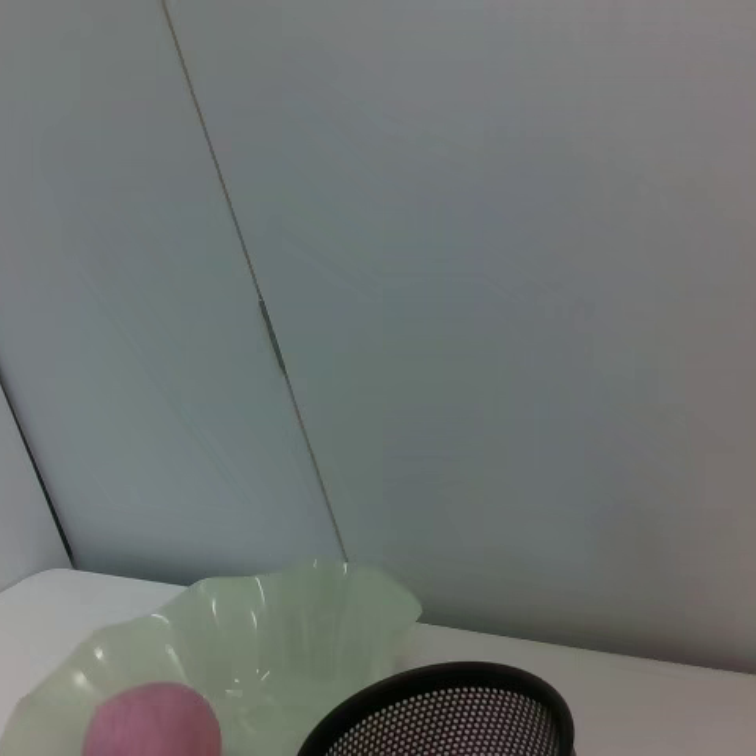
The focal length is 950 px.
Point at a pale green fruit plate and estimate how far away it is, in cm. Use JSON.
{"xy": [235, 646], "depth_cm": 56.2}
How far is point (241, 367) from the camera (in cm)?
62.5
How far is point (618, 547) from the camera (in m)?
0.47
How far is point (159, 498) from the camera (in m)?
0.77
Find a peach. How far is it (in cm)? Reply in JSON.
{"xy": [151, 726], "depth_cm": 44.1}
